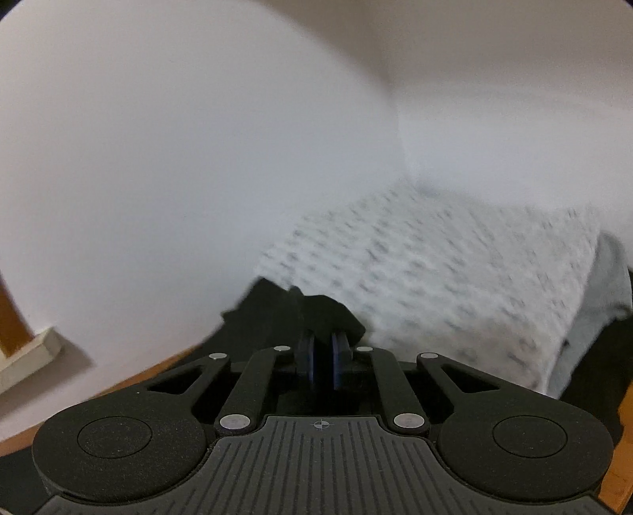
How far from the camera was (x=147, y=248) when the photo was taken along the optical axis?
325 mm

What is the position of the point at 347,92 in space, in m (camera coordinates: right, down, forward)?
(0.034, -0.263, 0.387)

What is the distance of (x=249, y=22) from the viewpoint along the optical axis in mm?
316

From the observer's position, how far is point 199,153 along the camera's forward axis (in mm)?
338

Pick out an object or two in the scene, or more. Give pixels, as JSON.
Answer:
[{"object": "white knitted cloth", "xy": [455, 277]}]

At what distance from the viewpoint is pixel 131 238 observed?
31.1 centimetres

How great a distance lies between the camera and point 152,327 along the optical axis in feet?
1.12

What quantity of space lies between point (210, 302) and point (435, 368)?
1.175 feet

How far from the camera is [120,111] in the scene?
26.7 cm

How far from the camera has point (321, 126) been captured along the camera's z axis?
41.3cm

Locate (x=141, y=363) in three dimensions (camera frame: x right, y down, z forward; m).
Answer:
(-0.252, 0.131, 0.340)

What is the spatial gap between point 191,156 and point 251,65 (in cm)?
15.9

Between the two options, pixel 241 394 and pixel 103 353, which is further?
pixel 103 353

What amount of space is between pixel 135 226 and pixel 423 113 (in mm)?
413

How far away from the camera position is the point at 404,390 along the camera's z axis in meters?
0.07

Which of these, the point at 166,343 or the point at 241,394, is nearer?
the point at 241,394

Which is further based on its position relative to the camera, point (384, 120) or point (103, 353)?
point (384, 120)

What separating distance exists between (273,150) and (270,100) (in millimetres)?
77
